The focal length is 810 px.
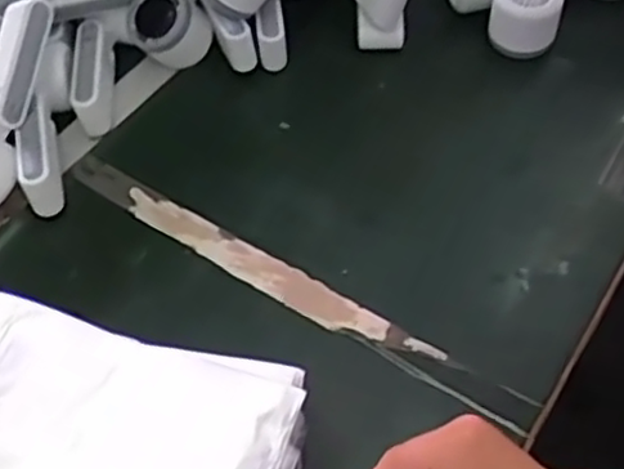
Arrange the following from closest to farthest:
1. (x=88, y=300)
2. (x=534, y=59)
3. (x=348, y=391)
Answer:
(x=348, y=391) → (x=88, y=300) → (x=534, y=59)

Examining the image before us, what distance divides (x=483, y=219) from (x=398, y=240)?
0.077 metres

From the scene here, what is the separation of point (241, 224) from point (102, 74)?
18.1 centimetres

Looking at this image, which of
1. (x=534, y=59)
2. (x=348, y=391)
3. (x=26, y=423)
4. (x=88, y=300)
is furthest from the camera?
(x=534, y=59)

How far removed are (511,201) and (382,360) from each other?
0.221 meters

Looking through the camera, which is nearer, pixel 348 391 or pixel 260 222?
pixel 348 391

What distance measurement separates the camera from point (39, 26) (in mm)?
636

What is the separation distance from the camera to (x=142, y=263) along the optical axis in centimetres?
60.8

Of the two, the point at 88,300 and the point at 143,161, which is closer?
the point at 88,300

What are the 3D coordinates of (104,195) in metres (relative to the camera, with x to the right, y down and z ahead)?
(-0.163, -0.031, 0.642)

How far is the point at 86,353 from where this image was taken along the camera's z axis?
0.509 m

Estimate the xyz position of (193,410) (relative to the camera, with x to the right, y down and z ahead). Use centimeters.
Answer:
(-7.0, 10.3, 48.5)

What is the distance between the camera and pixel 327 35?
70.3cm

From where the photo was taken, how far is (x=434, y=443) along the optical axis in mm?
448

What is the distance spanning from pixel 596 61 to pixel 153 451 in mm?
476

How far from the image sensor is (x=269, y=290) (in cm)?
58.6

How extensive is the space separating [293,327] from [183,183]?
0.230 m

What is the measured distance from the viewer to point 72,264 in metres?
0.608

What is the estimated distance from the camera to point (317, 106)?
705 millimetres

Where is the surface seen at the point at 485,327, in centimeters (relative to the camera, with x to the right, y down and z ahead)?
(16.0, 8.6, 74.5)

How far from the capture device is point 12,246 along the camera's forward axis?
615 millimetres

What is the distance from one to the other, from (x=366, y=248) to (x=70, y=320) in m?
0.300

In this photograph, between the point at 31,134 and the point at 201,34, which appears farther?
the point at 201,34
